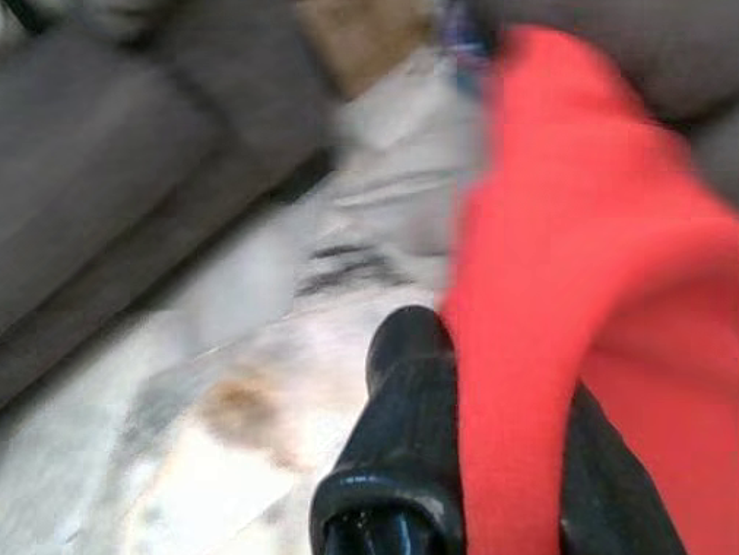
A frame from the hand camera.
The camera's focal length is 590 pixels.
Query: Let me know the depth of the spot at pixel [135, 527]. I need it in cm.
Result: approx. 91.9 centimeters
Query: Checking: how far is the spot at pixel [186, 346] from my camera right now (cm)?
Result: approx. 108.1 centimeters
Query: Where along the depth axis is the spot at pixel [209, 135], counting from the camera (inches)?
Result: approx. 37.8 inches
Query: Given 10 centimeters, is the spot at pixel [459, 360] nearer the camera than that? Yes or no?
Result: yes
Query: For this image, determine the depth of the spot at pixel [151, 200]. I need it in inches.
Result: approx. 38.2 inches
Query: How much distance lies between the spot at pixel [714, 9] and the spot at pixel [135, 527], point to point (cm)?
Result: approx. 97.5 centimeters
